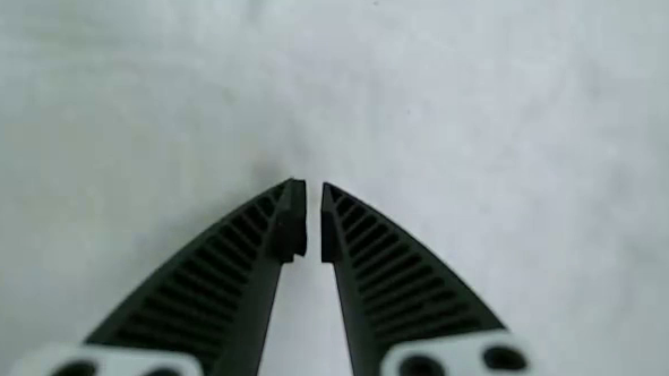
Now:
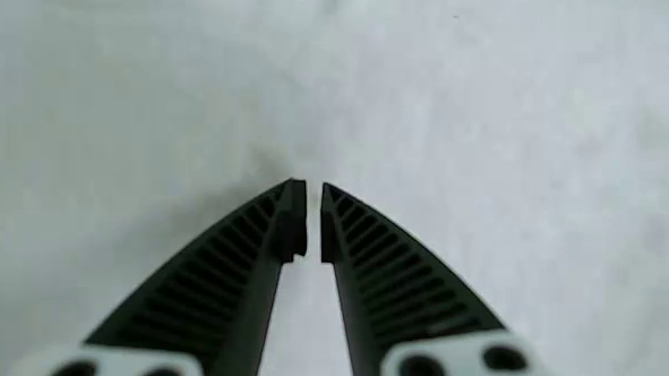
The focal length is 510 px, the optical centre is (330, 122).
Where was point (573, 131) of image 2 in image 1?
[514, 97]
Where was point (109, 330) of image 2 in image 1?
on the gripper
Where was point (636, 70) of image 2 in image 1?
[569, 25]
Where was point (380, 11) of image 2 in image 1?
[304, 9]
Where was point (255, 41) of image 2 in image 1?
[186, 59]
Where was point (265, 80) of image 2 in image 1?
[202, 96]
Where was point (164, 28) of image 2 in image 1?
[97, 61]
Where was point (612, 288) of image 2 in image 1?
[582, 248]
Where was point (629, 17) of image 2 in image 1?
out of view
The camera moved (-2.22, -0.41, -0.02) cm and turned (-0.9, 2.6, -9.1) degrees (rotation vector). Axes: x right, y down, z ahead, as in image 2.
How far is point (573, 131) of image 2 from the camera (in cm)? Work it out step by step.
Same point in image 1: (514, 97)
Lens distortion: small
With the camera's turn undone = (514, 97) rotated by (0.9, -2.6, 9.1) degrees = (491, 117)
Parallax in x = 491 - 573 = -82 px
Pixels from centre = 491 - 330 = 161 px
Depth = (focal length · move right - pixels from centre · move ahead) / parallax = (510 · (-2.22) - 161 · (-0.02)) / (-82) = (-1132.2 - (-3.22)) / (-82) = -1128.98 / (-82) = 13.8 cm
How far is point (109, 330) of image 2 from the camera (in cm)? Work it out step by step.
Same point in image 1: it moves with the camera, so can't triangulate
Estimated depth ≈ 8.4 cm
